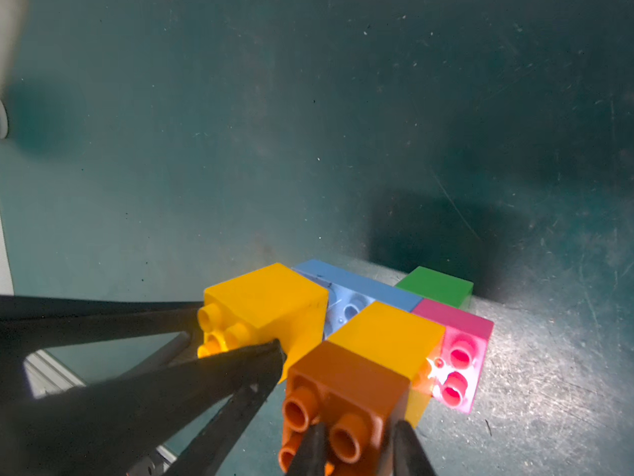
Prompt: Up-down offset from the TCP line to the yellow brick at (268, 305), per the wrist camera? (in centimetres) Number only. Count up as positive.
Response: 1.4

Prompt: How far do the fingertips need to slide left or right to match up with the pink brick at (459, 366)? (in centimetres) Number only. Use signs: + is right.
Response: 4.0

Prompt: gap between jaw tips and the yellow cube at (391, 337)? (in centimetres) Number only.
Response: 3.3

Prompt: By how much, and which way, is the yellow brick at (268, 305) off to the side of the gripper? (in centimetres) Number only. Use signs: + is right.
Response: -3.2

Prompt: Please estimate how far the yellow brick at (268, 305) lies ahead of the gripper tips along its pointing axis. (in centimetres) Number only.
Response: 4.4

